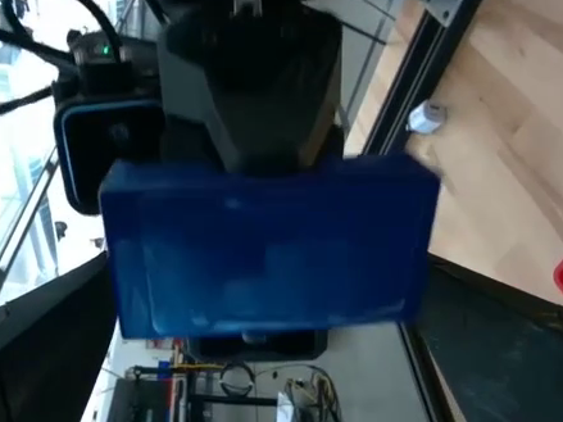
How long is the dark blue block located at (291, 253) in actual size? 6.0 centimetres.
